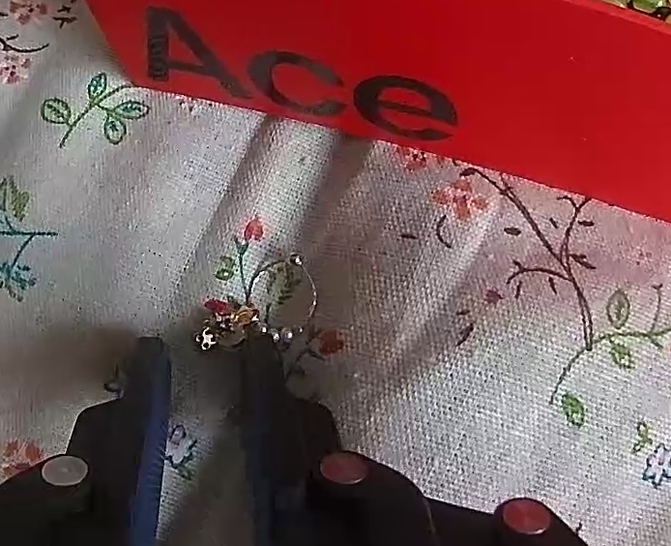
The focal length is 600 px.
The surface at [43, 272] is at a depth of 12.5 cm.
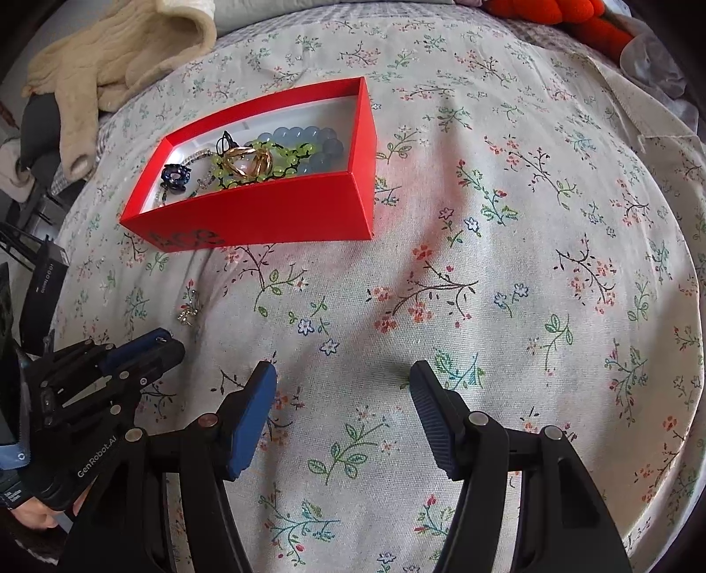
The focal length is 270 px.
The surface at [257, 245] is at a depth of 17.3 cm.
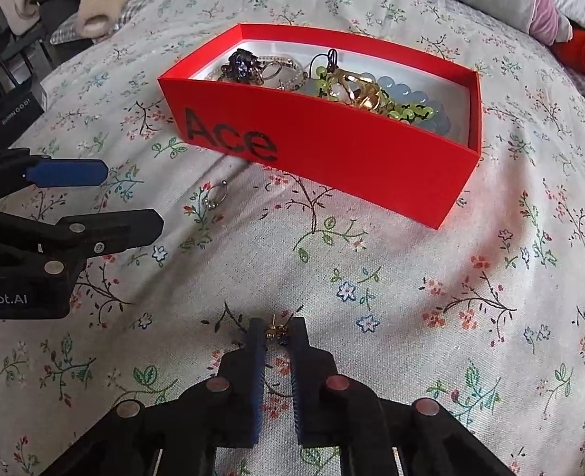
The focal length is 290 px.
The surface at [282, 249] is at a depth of 14.1 cm.
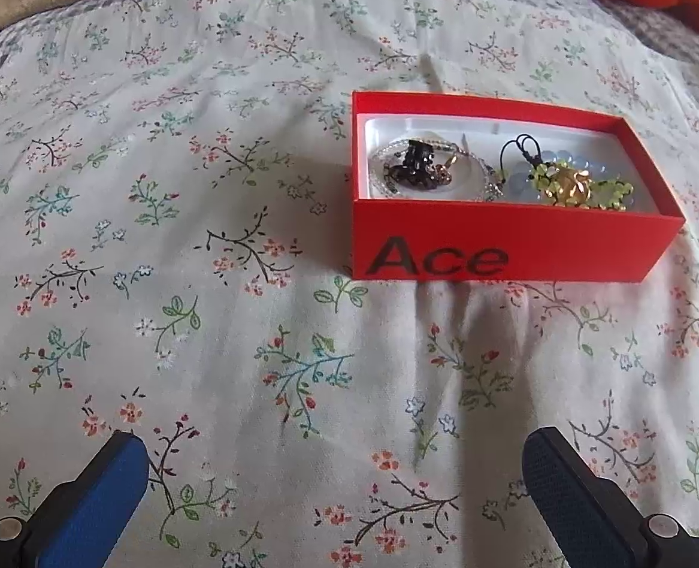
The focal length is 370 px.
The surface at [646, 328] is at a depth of 21.0 cm.
